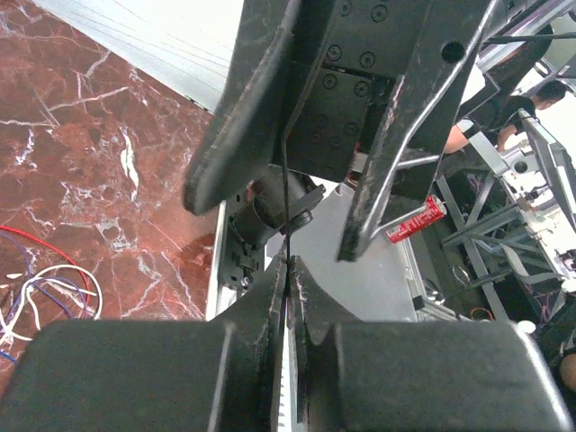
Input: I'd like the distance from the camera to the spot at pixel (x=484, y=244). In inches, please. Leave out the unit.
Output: 127.4
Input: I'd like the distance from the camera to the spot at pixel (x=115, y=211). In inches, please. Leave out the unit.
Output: 16.4
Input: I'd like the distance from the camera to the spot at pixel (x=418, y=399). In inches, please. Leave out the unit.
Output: 1.2
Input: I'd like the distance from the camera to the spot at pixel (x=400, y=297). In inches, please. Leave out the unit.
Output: 29.6
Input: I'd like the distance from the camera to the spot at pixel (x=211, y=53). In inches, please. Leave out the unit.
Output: 24.9
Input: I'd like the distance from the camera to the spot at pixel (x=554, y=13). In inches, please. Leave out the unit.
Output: 22.8
